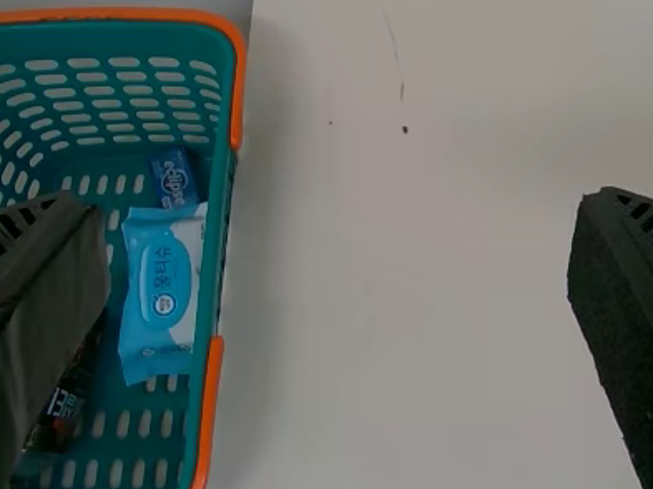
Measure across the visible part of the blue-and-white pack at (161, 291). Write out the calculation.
True size ≈ 14.1 cm
Endpoints: (159, 372), (164, 209)
Apparent size = √((164 - 159)² + (372 - 209)²) = 163 px
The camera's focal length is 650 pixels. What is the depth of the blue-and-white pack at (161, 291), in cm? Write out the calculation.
Depth = focal length × true size / apparent size = 650 × 14.1 / 163 = 56.2 cm
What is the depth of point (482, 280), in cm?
45.1
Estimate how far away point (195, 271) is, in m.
0.540
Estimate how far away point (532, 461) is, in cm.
40.0
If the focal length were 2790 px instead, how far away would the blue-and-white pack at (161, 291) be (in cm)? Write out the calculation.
Depth = focal length × true size / apparent size = 2790 × 14.1 / 163 = 241.3 cm
